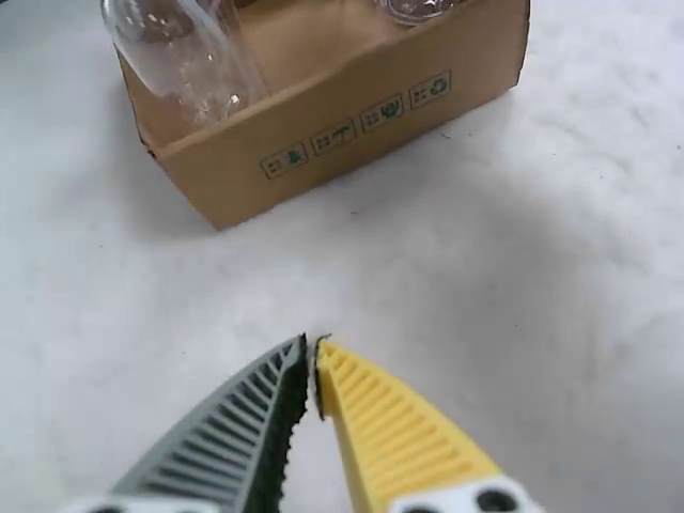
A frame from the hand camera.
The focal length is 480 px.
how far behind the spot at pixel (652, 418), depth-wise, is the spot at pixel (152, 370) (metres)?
Estimated 0.047 m.
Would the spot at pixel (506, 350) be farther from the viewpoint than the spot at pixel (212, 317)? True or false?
false
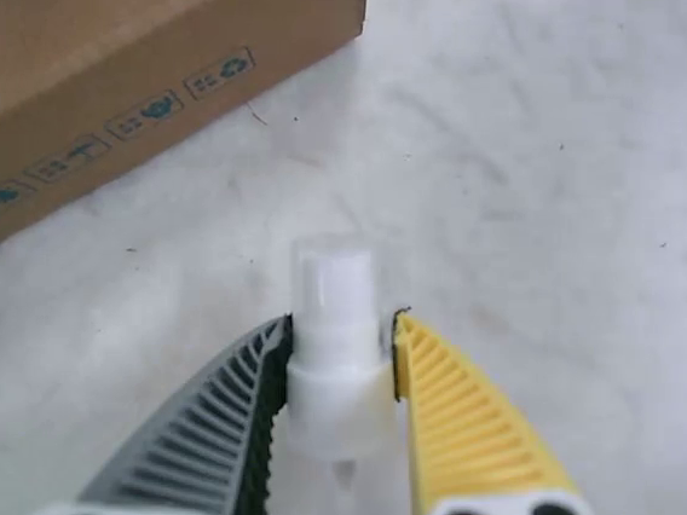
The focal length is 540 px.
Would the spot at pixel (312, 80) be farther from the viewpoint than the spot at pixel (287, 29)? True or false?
true
